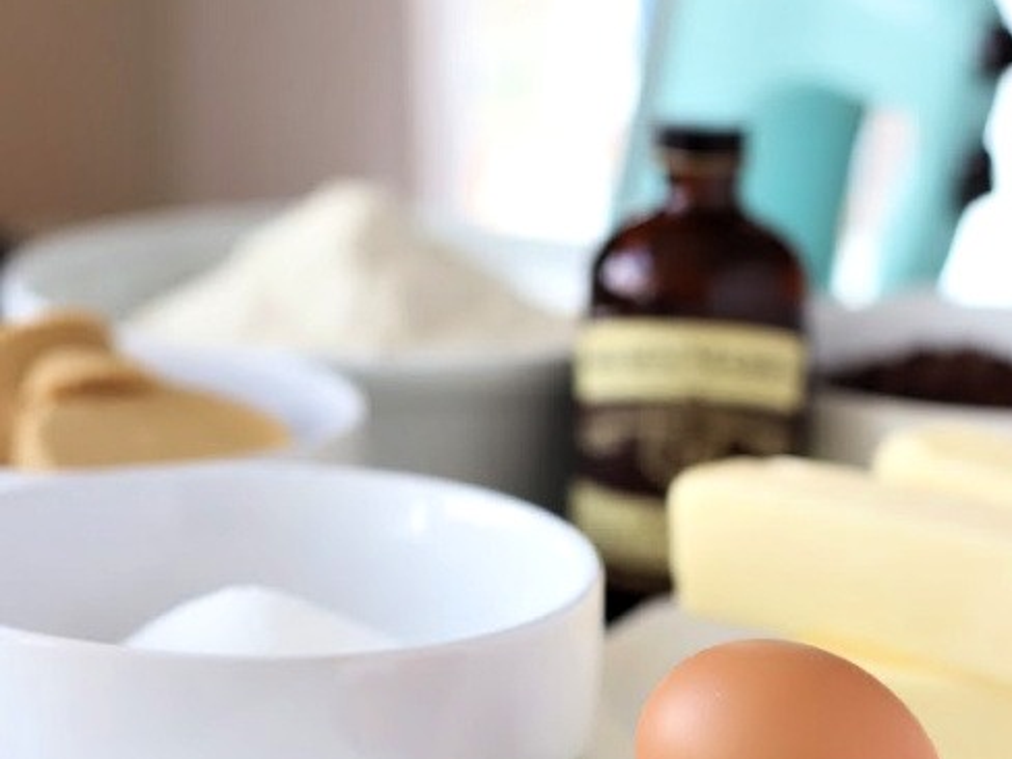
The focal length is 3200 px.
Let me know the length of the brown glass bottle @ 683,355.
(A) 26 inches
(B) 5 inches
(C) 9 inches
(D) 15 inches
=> (B)
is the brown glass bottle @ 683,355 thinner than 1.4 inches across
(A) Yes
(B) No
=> (B)
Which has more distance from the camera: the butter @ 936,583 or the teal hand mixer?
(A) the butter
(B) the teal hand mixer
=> (B)
